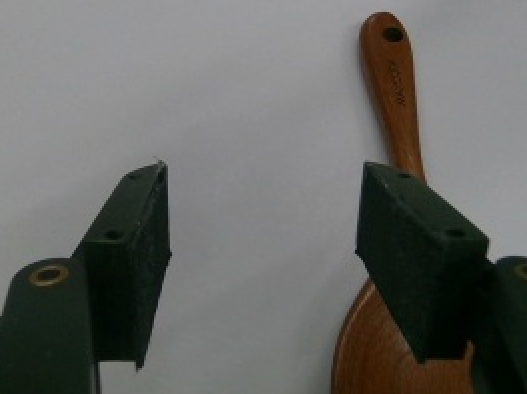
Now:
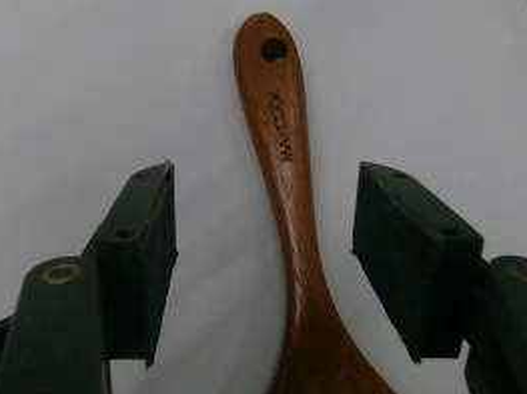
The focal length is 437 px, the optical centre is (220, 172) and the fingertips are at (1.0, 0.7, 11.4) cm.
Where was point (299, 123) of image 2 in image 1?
[410, 82]
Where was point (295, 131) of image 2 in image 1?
[408, 86]
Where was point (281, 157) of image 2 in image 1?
[397, 101]
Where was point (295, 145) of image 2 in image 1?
[407, 95]
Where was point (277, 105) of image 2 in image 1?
[394, 68]
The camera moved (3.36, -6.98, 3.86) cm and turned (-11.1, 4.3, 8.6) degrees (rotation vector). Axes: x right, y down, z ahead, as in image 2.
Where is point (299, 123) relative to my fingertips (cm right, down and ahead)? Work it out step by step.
In image 1: (410, 82)
Lens distortion: small
With the camera's turn undone = (410, 82) rotated by (11.1, -4.3, -8.6) degrees = (361, -34)
Disparity in y = -34 - 123 = -157 px
Pixels from centre = -34 - 172 = -206 px
Depth = (focal length × move down - pixels from centre × move ahead) / disparity = (437 × (-6.98) - (-206) × 3.86) / (-157) = (-3050.26 - (-795.16)) / (-157) = -2255.1 / (-157) = 14.4 cm
Right of the camera = (x - centre x) × depth / focal length = (299 - 220) × 14.4 / 437 = 2.6 cm
Down from the camera = (y - centre y) × depth / focal length = (123 - 172) × 14.4 / 437 = -1.6 cm
From the fingertips = (right, down, depth) - fingertips = (2.6, -1.6, 14.4) - (1.0, 0.7, 11.4) = (1.6, -2.3, 3.0) cm
Between the fingers? no
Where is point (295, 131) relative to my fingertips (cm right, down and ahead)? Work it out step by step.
In image 1: (408, 86)
Lens distortion: small
With the camera's turn undone = (408, 86) rotated by (11.1, -4.3, -8.6) degrees = (359, -29)
Disparity in y = -29 - 131 = -160 px
Pixels from centre = -29 - 172 = -201 px
Depth = (focal length × move down - pixels from centre × move ahead) / disparity = (437 × (-6.98) - (-201) × 3.86) / (-160) = (-3050.26 - (-775.86)) / (-160) = -2274.4 / (-160) = 14.2 cm
Right of the camera = (x - centre x) × depth / focal length = (295 - 220) × 14.2 / 437 = 2.4 cm
Down from the camera = (y - centre y) × depth / focal length = (131 - 172) × 14.2 / 437 = -1.3 cm
From the fingertips = (right, down, depth) - fingertips = (2.4, -1.3, 14.2) - (1.0, 0.7, 11.4) = (1.4, -2.0, 2.8) cm
Between the fingers? no
